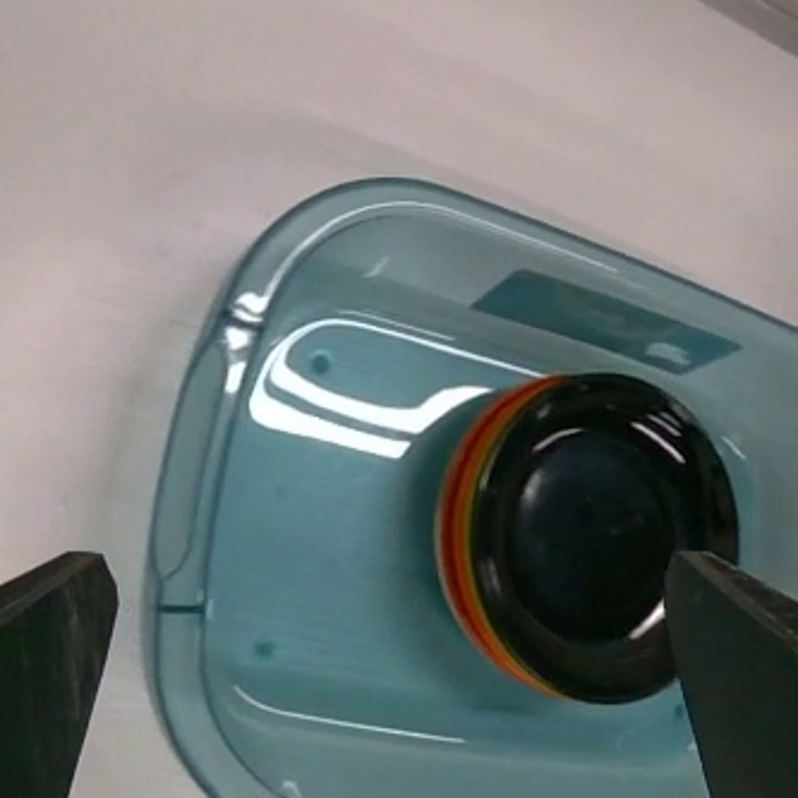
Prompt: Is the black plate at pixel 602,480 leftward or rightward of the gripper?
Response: right

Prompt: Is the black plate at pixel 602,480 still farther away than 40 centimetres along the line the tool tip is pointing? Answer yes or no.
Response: no

